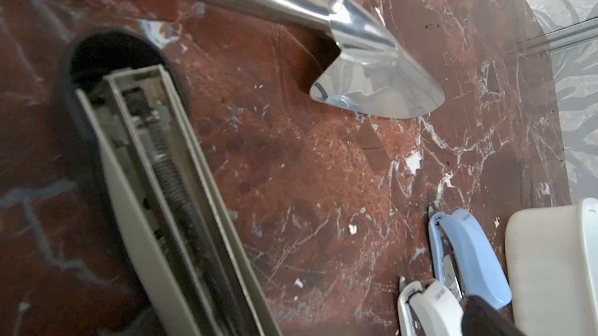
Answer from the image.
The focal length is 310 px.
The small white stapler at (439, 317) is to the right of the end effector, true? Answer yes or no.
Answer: yes
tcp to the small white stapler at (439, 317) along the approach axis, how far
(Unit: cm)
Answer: Something like 4.3cm.
